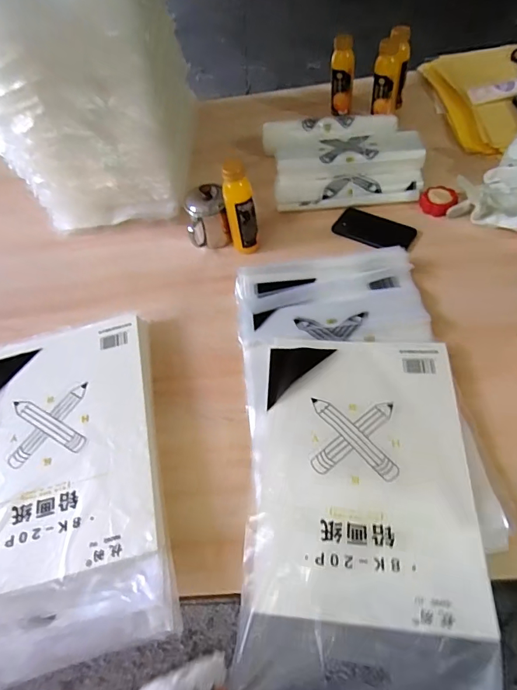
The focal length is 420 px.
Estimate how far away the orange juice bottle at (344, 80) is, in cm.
98.3
